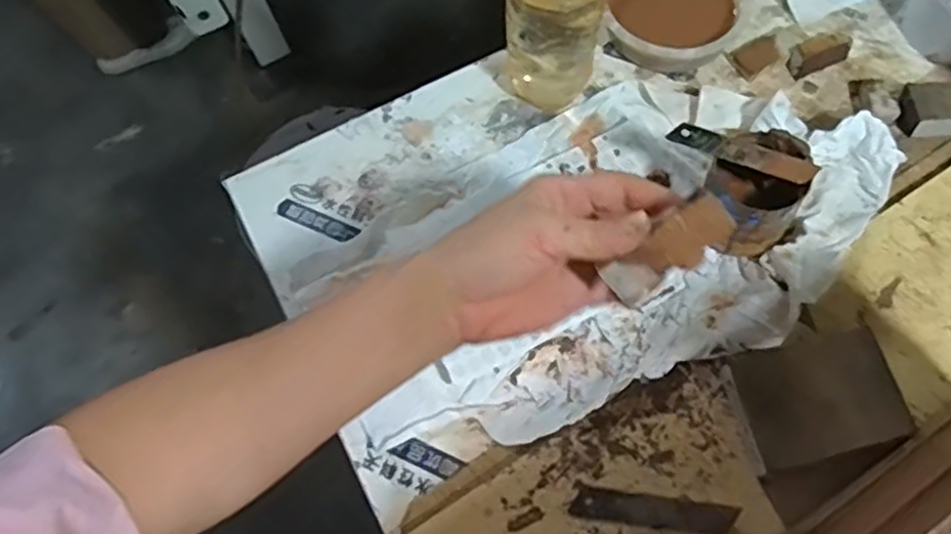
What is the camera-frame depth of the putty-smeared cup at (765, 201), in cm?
51.2
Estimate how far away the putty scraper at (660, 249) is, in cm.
36.4
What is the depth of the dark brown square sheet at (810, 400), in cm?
45.5
